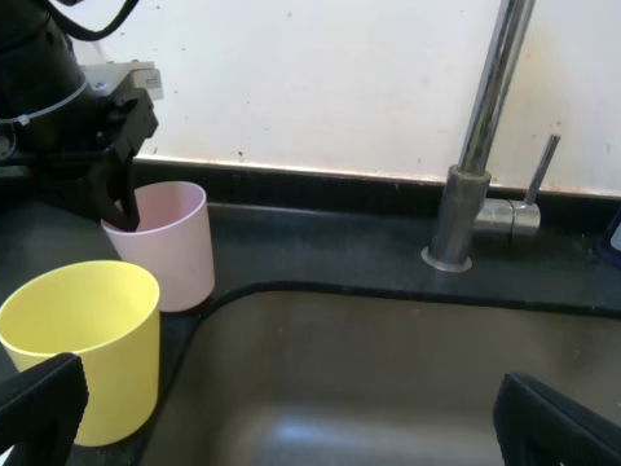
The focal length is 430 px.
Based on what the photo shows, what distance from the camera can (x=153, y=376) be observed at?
0.795ft

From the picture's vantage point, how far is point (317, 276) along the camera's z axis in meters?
0.40

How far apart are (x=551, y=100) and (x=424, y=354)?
0.31m

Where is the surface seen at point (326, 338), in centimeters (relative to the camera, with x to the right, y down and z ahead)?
(1.3, 8.4, 33.8)

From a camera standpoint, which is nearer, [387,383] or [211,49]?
[387,383]

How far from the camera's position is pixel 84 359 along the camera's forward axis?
19.1 cm

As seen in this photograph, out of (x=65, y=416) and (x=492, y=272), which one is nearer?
(x=65, y=416)

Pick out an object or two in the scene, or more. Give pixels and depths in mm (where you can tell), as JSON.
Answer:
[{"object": "faucet", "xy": [487, 143], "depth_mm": 368}, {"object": "yellow cup", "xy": [86, 343]}, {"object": "pink cup", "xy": [175, 240], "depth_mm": 290}]

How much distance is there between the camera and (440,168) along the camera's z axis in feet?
1.61

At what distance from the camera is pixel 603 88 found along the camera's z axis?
44.8 cm

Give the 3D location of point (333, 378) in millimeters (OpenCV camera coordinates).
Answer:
(16, 106, 308)

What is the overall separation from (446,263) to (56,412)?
0.38 meters

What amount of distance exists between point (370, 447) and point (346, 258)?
0.19 meters

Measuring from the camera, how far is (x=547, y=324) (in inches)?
14.97

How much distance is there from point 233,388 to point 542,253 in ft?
1.17

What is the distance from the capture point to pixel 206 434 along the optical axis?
26.1cm

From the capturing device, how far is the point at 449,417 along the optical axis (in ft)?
0.96

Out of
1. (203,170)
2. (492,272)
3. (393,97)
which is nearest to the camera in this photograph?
(492,272)
